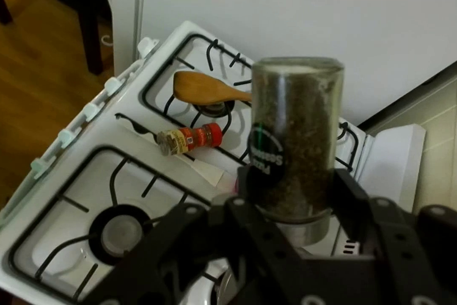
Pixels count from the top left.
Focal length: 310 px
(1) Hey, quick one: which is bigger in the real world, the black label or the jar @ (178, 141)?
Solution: The jar
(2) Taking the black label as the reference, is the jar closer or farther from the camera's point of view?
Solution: Farther
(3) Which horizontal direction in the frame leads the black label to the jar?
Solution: Left
